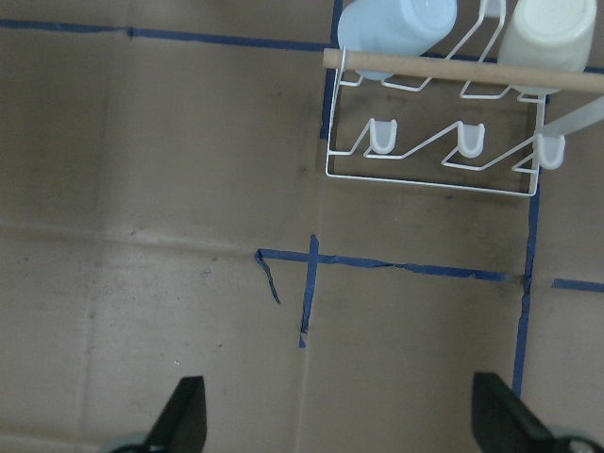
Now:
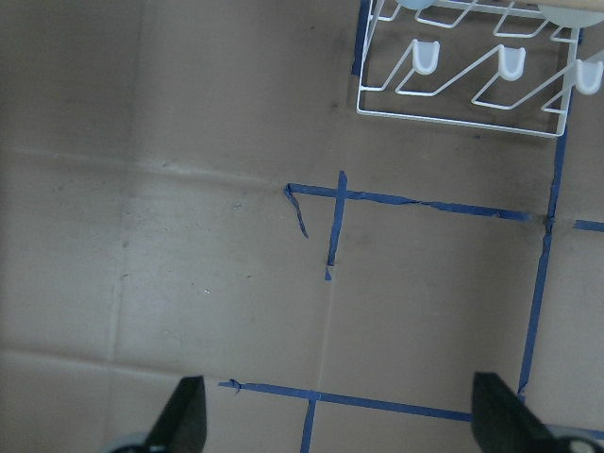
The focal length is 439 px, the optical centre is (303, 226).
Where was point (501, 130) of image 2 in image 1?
[472, 191]
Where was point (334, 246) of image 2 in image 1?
[308, 312]
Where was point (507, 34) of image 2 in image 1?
[473, 96]
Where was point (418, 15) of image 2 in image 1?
[384, 81]
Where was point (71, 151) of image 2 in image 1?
[37, 221]
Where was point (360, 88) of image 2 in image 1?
[328, 152]
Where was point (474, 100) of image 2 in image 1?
[444, 162]
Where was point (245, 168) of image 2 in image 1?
[215, 234]
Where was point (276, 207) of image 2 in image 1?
[246, 273]
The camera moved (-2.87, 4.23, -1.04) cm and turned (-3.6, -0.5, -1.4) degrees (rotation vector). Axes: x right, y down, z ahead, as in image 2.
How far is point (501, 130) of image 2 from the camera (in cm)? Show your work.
Same point in image 1: (472, 191)
Lens distortion: small
Without the rotation = (472, 191) rotated by (3.6, 0.5, 1.4) degrees = (479, 167)
Shift in y = 167 - 130 = 37 px
Pixels from centre = 167 - 226 = -59 px
Depth = (focal length · move down - pixels from centre · move ahead) / shift = (439 · 4.23 - (-59) · (-1.04)) / 37 = (1856.97 - 61.36) / 37 = 1795.61 / 37 = 48.5 cm
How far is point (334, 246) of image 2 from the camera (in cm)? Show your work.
Same point in image 1: (308, 312)
Lens distortion: small
Without the rotation = (308, 312) rotated by (3.6, 0.5, 1.4) degrees = (310, 284)
Shift in y = 284 - 246 = 38 px
Pixels from centre = 284 - 226 = 58 px
Depth = (focal length · move down - pixels from centre · move ahead) / shift = (439 · 4.23 - 58 · (-1.04)) / 38 = (1856.97 - (-60.32)) / 38 = 1917.29 / 38 = 50.5 cm
